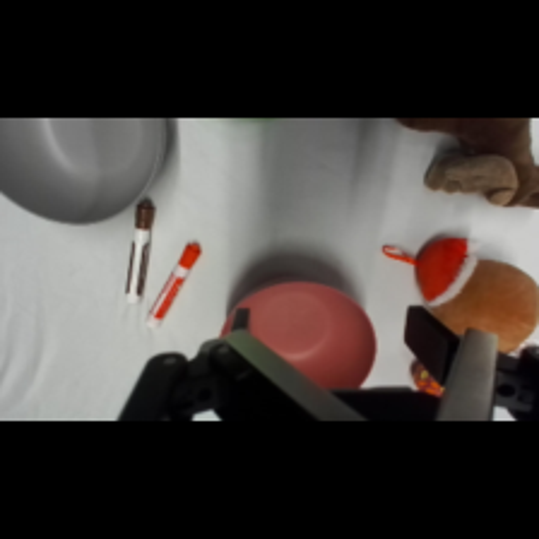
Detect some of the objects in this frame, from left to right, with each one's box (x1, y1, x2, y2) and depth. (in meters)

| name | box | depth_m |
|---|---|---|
| gray bowl | [0, 118, 166, 224] | 0.307 |
| brown marker | [128, 200, 156, 303] | 0.314 |
| red marker | [147, 243, 202, 330] | 0.334 |
| pink bowl | [236, 282, 378, 390] | 0.376 |
| plush toy with santa hat | [385, 238, 539, 354] | 0.298 |
| brown stuffed animal | [397, 118, 539, 207] | 0.251 |
| orange patterned object | [411, 361, 445, 397] | 0.374 |

